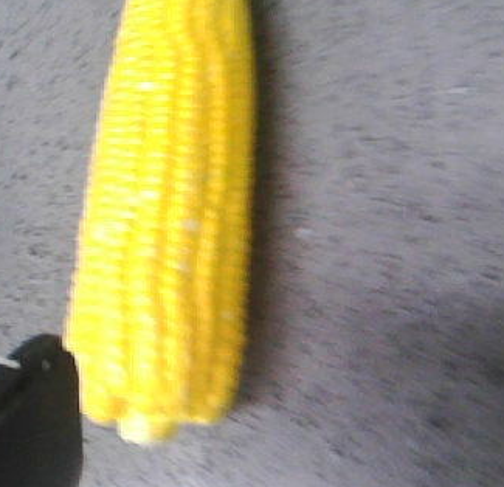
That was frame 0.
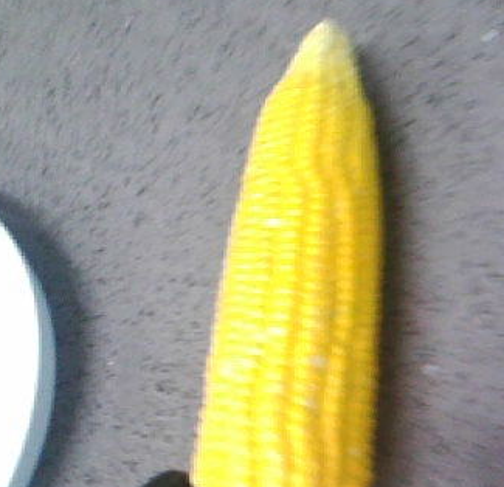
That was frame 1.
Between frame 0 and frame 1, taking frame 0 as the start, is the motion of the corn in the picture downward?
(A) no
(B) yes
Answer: B
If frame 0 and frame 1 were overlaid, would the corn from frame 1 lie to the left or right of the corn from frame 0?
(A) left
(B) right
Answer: B
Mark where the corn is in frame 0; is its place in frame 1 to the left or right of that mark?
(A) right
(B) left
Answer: A
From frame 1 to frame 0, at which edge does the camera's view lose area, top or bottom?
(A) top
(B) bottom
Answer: A
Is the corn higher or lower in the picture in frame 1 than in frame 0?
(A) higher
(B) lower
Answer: B
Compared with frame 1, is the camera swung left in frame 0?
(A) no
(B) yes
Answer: A
